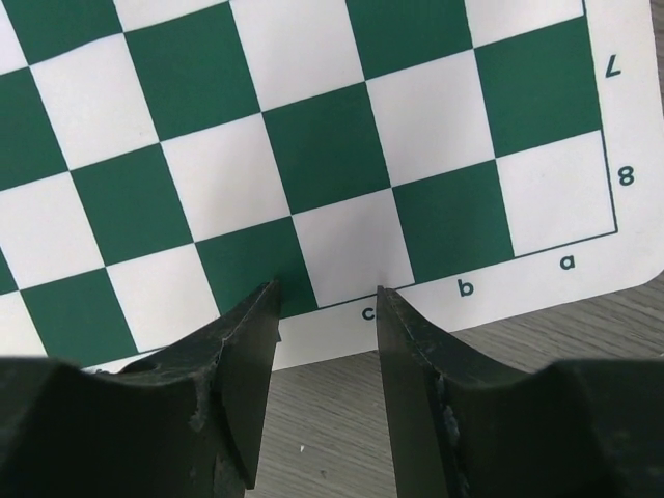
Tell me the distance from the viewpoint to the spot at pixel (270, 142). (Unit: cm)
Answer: 14.1 centimeters.
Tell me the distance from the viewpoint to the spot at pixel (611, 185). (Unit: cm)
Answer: 14.0 centimeters.
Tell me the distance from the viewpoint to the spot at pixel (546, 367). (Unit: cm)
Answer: 4.0 centimeters.
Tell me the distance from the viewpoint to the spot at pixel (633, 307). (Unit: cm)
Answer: 14.9 centimeters.
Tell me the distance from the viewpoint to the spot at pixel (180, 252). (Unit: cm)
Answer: 15.0 centimeters.
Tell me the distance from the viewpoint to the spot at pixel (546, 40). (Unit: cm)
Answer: 13.2 centimeters.
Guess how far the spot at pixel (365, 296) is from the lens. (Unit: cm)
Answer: 15.1 centimeters.
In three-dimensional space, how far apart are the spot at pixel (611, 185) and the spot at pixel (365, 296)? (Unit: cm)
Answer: 9.5 centimeters.
